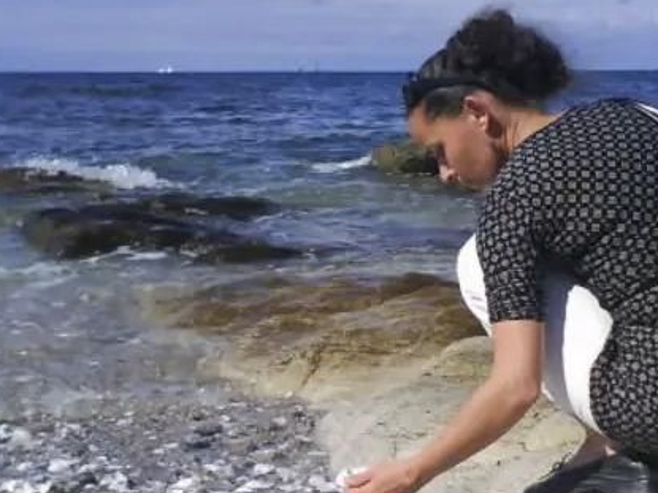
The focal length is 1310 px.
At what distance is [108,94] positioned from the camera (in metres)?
66.2

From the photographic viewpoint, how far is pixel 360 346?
26.1 ft

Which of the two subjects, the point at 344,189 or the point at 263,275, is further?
the point at 344,189

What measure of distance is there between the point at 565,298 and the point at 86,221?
1095 cm

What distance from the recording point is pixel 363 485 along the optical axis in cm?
387

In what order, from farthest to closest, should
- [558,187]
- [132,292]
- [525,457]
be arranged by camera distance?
1. [132,292]
2. [525,457]
3. [558,187]

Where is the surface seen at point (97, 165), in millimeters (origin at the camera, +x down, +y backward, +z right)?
(-1622, -26523, -4640)

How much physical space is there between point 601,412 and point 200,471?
2368mm

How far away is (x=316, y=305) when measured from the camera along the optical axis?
9.47m

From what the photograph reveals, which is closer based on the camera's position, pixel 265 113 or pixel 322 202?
pixel 322 202

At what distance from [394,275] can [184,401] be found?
438 cm

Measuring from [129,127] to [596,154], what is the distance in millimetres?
36471

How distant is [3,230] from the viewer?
610 inches

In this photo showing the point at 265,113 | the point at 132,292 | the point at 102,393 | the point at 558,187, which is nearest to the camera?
the point at 558,187

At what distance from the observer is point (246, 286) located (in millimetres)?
10858

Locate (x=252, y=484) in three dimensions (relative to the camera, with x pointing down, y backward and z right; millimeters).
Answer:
(997, -5485, -318)

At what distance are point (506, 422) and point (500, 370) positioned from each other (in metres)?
0.15

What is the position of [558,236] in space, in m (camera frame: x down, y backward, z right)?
(-0.03, -3.69, 0.65)

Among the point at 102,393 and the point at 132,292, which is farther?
the point at 132,292

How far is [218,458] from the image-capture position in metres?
5.99

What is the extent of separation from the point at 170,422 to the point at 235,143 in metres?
26.4

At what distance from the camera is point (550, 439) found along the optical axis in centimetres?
534

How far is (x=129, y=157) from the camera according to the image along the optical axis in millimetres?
28528
